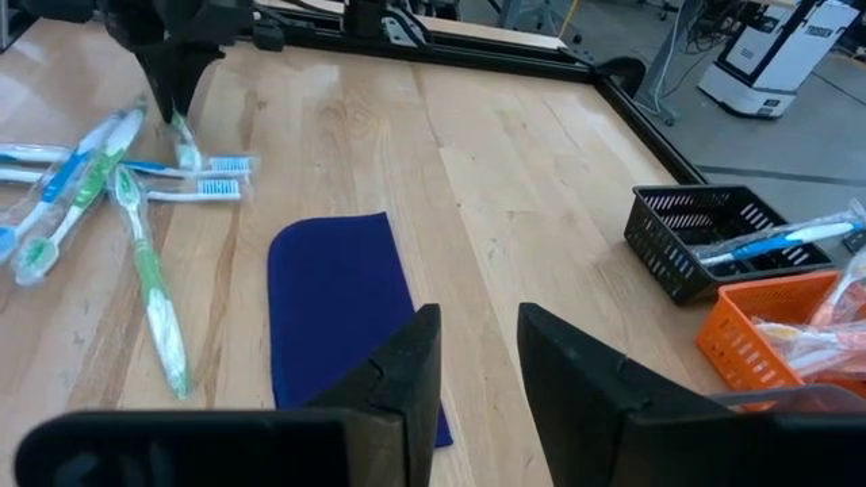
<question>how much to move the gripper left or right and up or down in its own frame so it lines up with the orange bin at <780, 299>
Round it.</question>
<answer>The in-plane displacement from the gripper axis to the orange bin at <780, 299> amounts to 27 cm right and 11 cm down.</answer>
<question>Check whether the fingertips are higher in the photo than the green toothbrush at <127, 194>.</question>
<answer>No.</answer>
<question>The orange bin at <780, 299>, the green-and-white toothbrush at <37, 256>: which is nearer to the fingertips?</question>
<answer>The closer one is the green-and-white toothbrush.</answer>
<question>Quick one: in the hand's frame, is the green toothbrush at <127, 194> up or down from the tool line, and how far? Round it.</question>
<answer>The TCP, moving up or down in the gripper's frame to center on the green toothbrush at <127, 194>, needs to go 2 cm down.</answer>
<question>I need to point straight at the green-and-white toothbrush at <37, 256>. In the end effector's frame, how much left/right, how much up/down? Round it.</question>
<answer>The gripper should go 27 cm left and 5 cm down.</answer>
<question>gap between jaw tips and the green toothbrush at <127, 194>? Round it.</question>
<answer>About 33 cm straight-line.</answer>
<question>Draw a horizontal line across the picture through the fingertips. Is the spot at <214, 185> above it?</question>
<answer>Yes.</answer>
